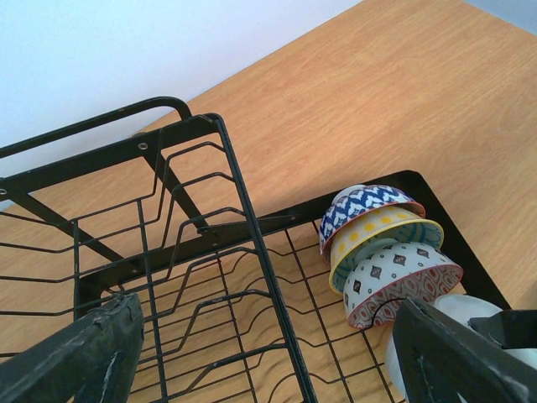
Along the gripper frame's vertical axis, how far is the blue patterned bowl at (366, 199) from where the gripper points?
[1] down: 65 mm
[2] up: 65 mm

[1]

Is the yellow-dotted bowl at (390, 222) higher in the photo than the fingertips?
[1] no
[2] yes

[2]

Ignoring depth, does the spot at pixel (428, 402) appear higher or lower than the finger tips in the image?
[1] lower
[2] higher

[1]

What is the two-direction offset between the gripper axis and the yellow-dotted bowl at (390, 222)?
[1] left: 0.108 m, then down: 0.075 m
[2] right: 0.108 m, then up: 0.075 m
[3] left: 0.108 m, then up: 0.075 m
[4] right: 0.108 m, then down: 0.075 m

[4]

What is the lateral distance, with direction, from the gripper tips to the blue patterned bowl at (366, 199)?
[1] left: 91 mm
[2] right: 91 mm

[2]

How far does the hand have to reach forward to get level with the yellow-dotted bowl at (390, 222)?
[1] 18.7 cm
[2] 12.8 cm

[1]

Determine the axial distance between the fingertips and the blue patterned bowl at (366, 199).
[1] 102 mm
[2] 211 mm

[2]

